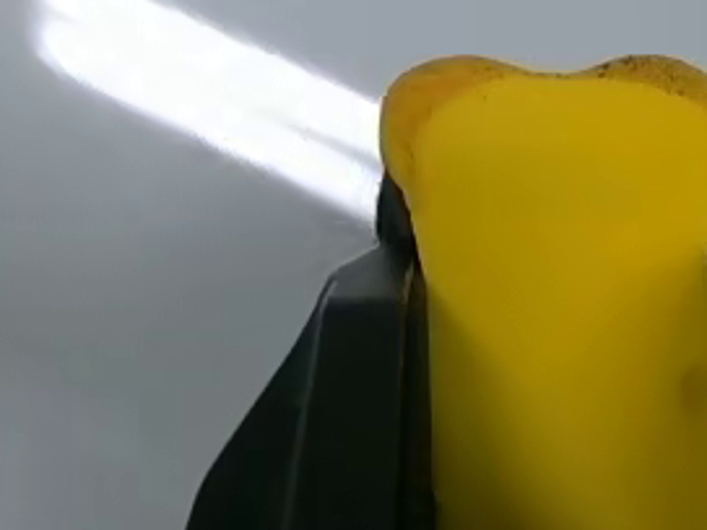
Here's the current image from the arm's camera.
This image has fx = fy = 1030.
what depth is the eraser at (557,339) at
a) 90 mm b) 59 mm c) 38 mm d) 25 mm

a

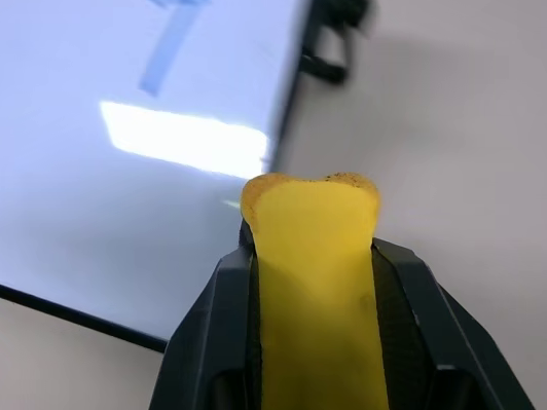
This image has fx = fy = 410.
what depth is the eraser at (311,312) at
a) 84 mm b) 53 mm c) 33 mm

a

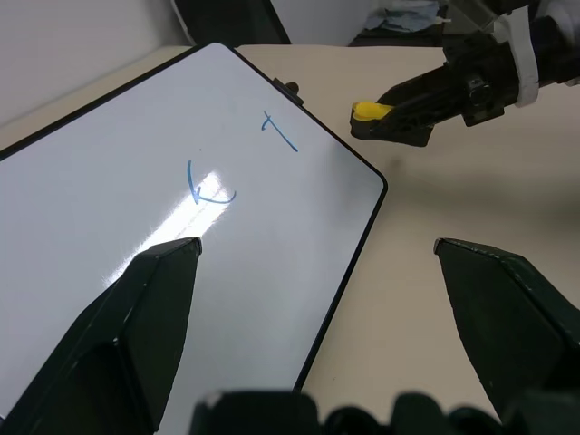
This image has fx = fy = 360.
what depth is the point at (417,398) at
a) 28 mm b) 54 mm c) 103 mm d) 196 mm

b

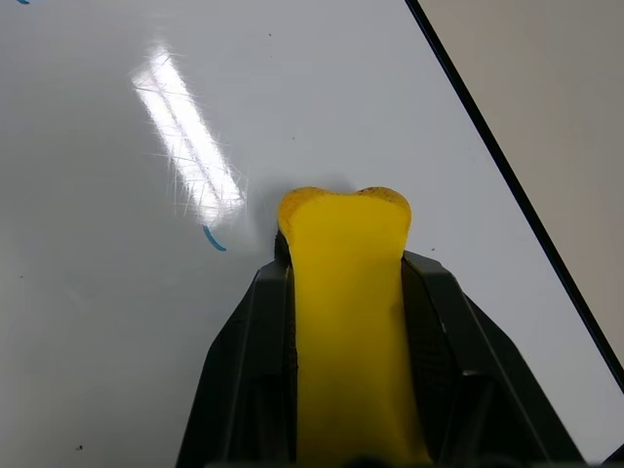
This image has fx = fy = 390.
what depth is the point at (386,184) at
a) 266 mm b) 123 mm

b

